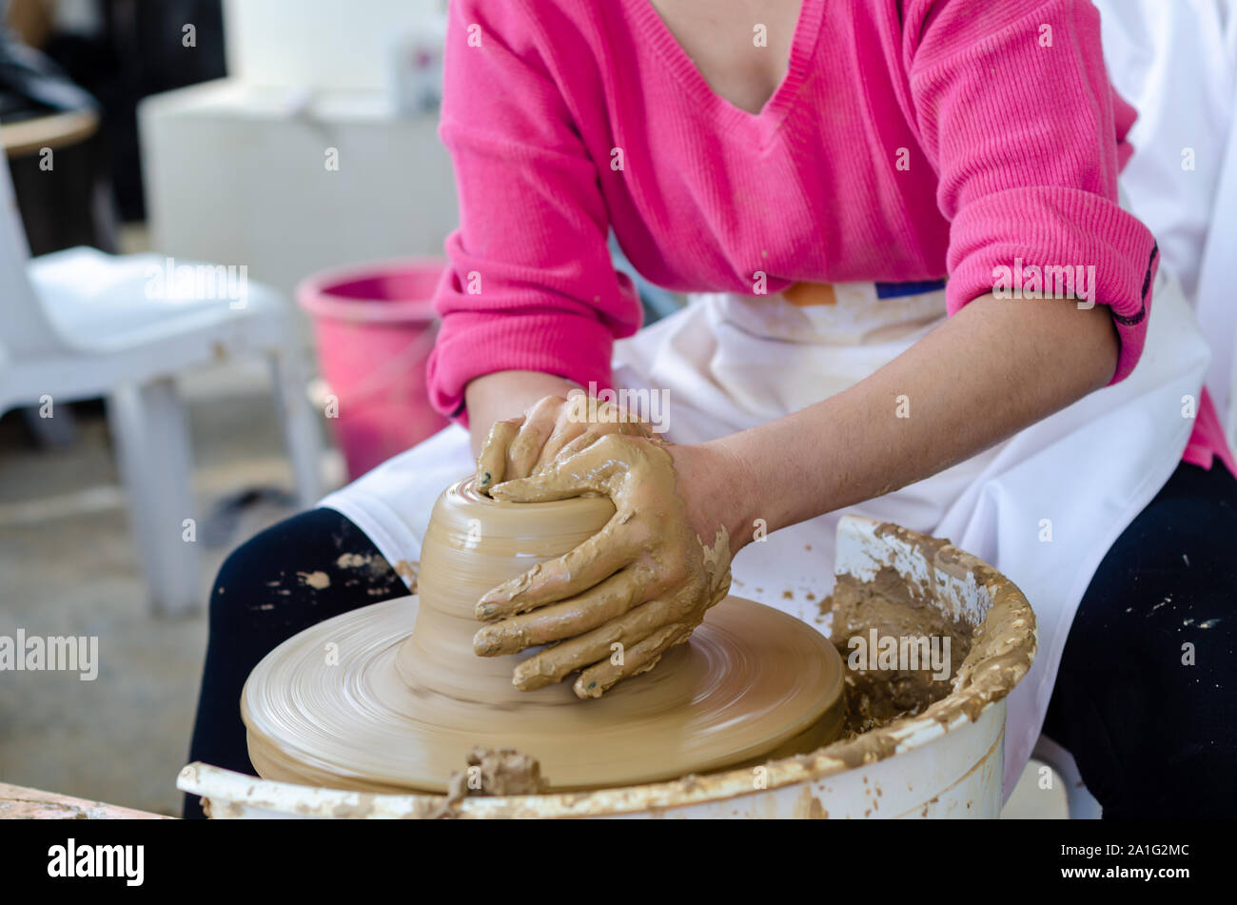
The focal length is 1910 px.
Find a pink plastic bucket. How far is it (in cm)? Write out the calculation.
Pixel: (376, 355)
Edge pixels: (374, 264), (379, 462)
Span in pixels = √((379 - 374)² + (462 - 264)²) = 198 px
Actual span ≈ 24.4 cm
Depth = focal length × actual span / span in pixels = 1910 × 24.4 / 198 = 235.4 cm
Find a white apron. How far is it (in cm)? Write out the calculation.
Pixel: (965, 504)
Edge pixels: (328, 499), (1169, 474)
Span in pixels = √((1169 - 328)² + (499 - 474)²) = 841 px
Actual span ≈ 53.4 cm
Depth = focal length × actual span / span in pixels = 1910 × 53.4 / 841 = 121.3 cm
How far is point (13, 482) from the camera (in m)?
2.734
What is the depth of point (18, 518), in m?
2.561
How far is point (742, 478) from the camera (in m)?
0.993
